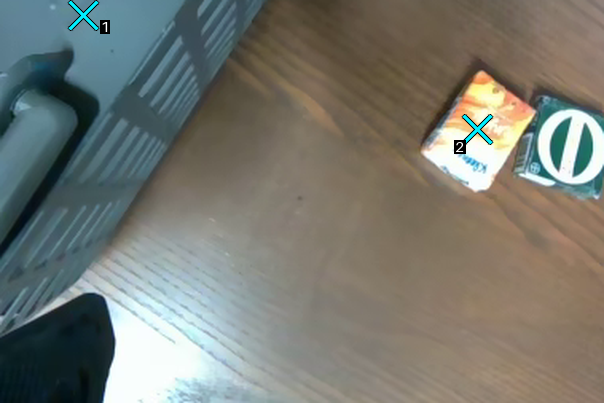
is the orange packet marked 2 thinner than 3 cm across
no
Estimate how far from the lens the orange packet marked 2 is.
The depth is 37.1 cm.
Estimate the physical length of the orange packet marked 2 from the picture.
Roughly 7.6 cm at its longest.
